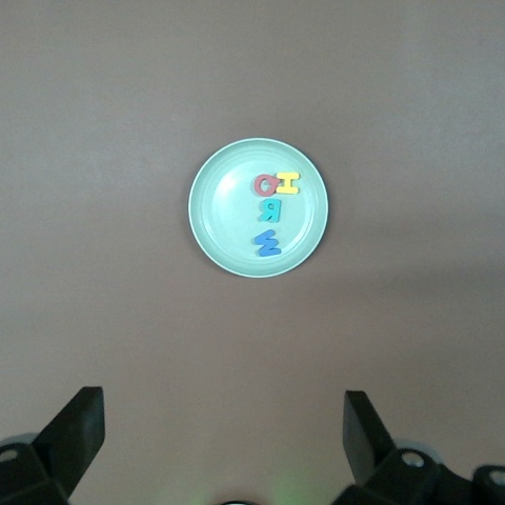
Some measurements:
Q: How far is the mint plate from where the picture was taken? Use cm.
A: Its depth is about 60.6 cm.
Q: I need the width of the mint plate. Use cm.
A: 20.1 cm wide.
